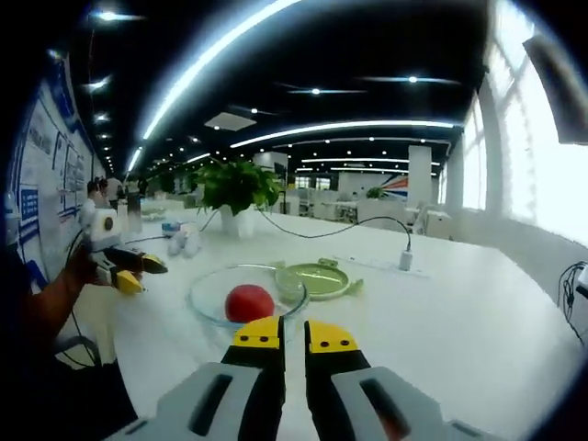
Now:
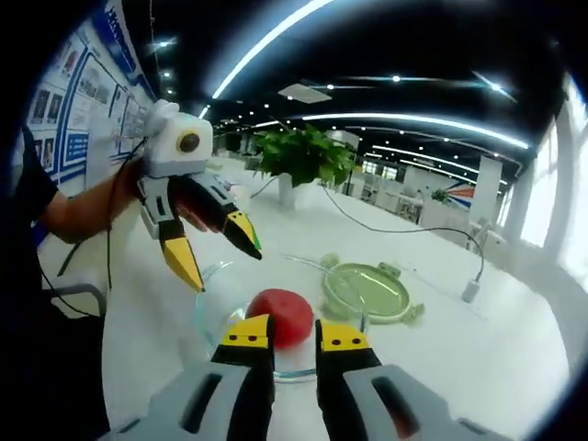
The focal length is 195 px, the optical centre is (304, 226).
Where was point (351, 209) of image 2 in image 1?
[288, 225]
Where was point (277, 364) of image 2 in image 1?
hidden
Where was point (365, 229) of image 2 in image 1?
[303, 237]
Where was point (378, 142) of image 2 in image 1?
[307, 156]
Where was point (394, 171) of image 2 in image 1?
[327, 180]
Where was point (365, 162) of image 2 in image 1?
[297, 178]
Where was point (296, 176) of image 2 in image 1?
[234, 206]
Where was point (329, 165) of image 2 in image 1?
[260, 190]
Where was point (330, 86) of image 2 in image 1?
[254, 111]
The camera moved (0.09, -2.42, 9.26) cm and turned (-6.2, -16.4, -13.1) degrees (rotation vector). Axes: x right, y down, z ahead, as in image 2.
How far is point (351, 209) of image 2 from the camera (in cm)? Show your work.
Match in image 1: (288, 225)
Lens distortion: small
Corrected for the turn = (288, 225) rotated by (6.2, 16.4, 13.1) degrees = (347, 206)
Parallax in x = 347 − 351 = -4 px, too small to triangulate
Depth by eye ≈ 93.1 cm
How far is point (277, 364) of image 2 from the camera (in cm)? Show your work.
Match in image 1: hidden, so can't triangulate
Depth by eye ≈ 15.8 cm
